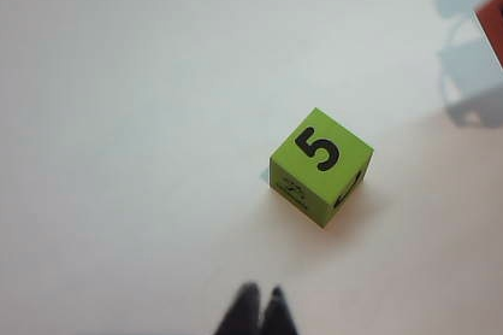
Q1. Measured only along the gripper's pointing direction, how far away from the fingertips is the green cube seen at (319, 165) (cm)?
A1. 22.5 cm

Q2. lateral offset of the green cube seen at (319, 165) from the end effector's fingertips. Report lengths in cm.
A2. 0.9 cm right

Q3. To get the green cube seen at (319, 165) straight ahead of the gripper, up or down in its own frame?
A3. down

